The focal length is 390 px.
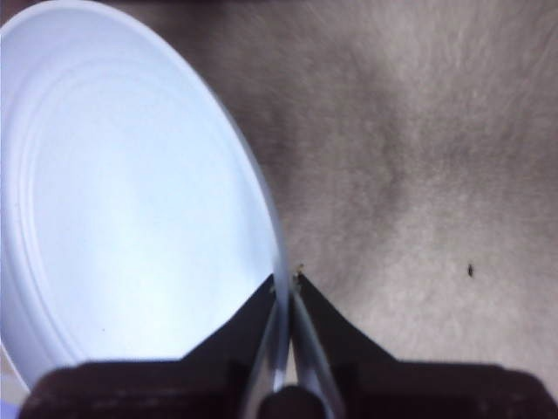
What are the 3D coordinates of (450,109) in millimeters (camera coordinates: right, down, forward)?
(75, -45, 180)

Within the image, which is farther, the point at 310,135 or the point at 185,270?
the point at 310,135

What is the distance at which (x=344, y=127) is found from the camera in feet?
0.642

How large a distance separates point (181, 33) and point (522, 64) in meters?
0.171

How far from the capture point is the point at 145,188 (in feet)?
0.576

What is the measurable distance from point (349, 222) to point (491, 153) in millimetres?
71

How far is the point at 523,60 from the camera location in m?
0.169

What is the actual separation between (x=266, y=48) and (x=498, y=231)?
14.4 cm

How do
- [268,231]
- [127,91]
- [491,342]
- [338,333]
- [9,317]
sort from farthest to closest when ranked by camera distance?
[9,317] > [491,342] > [127,91] > [268,231] > [338,333]

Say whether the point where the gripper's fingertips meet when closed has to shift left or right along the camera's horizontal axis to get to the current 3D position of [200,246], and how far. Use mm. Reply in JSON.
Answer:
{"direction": "left", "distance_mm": 37}

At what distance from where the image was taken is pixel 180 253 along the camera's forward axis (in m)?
0.174

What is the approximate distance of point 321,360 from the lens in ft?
0.270

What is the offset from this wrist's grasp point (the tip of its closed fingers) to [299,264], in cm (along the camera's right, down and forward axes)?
(0.6, 0.0, 8.6)

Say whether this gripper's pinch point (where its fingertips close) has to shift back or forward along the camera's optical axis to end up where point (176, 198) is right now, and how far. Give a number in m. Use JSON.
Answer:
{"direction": "forward", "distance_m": 0.044}

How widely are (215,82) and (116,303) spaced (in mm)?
127

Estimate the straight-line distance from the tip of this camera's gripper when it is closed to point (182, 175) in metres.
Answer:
0.072

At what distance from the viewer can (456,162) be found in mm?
180

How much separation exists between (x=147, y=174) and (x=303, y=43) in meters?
0.101

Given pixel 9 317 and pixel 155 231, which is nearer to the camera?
pixel 155 231

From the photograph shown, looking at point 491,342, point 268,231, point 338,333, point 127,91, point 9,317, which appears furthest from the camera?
point 9,317

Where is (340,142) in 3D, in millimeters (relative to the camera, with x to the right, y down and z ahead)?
(27, -33, 197)

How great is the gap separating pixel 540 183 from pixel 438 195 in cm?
4.1

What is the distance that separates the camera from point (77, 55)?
160 millimetres

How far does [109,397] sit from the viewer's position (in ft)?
0.174

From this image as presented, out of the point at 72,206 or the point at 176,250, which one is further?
the point at 72,206

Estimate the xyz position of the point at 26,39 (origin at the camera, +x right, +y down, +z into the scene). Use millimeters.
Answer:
(-105, -68, 159)

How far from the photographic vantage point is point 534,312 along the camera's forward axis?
17.5 cm
